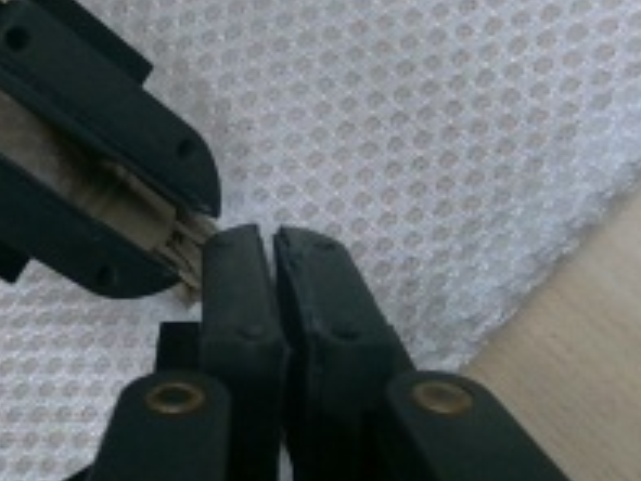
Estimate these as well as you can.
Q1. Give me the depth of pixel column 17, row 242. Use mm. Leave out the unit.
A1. 87

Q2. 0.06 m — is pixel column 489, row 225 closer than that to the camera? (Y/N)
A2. N

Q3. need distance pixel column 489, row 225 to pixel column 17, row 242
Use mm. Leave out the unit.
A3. 70

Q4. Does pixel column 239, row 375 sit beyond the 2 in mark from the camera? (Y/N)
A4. Y

